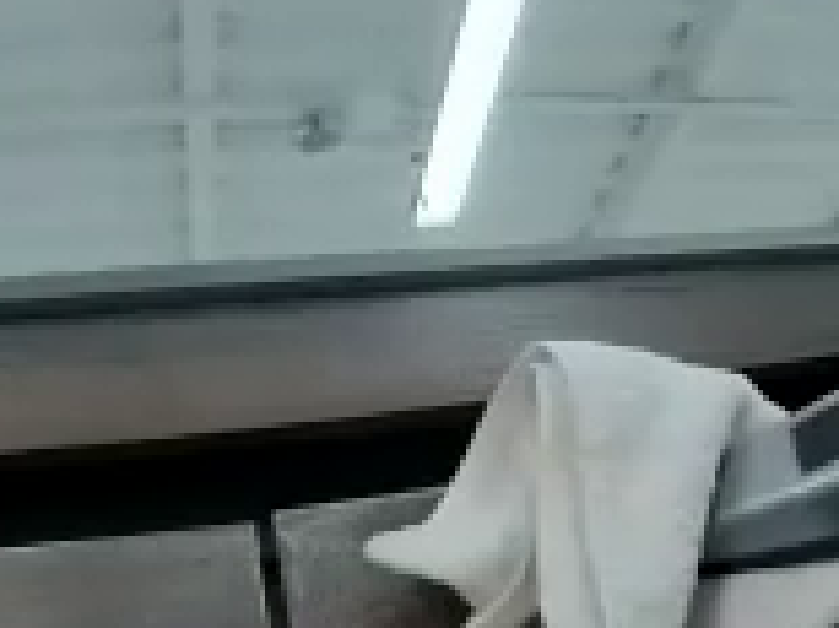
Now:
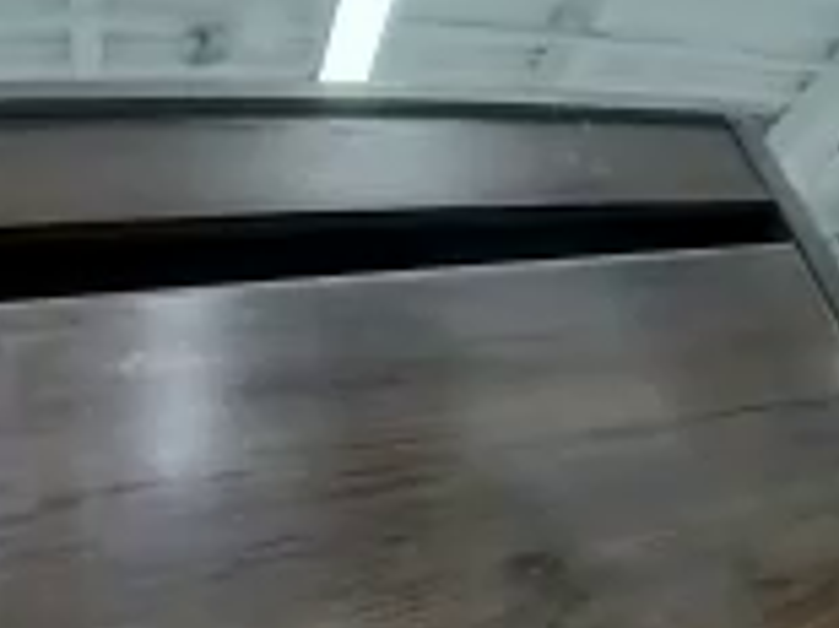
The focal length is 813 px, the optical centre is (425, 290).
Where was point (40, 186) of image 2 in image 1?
[404, 371]
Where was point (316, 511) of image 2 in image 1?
out of view
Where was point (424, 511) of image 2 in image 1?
out of view
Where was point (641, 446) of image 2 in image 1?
out of view
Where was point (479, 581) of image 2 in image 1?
out of view
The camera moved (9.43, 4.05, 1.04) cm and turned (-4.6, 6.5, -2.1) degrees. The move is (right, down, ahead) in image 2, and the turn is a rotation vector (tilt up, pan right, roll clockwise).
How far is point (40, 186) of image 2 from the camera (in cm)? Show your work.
Same point in image 1: (404, 371)
Lens distortion: too large to triangulate
Depth ≈ 26.6 cm
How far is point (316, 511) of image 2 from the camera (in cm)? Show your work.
Same point in image 1: out of view, so can't triangulate
Depth ≈ 24.0 cm
